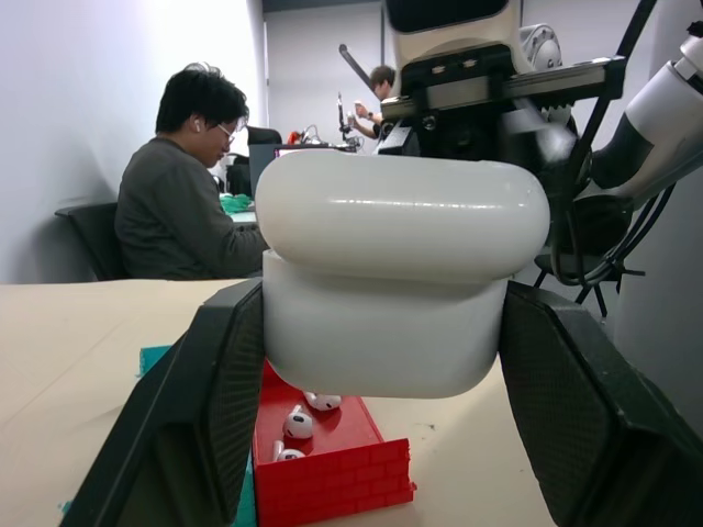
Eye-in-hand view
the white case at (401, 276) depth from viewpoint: 0.083 m.
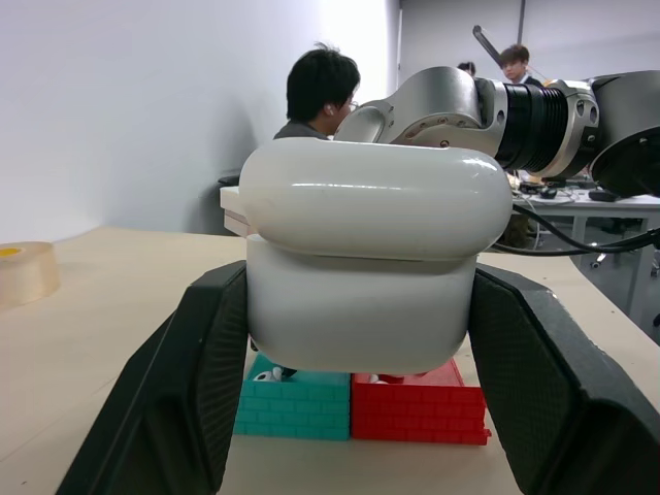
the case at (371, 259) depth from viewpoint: 0.085 m.
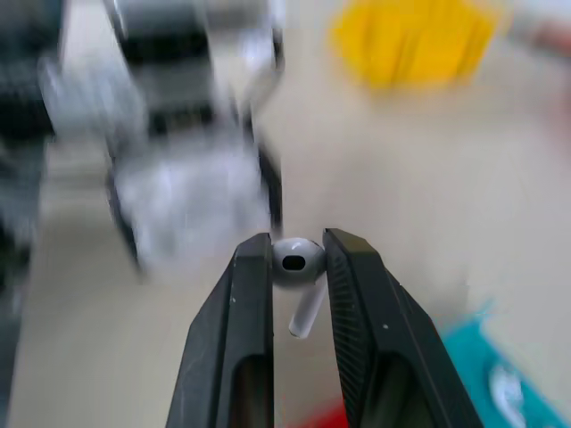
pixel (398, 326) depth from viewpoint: 0.062 m.
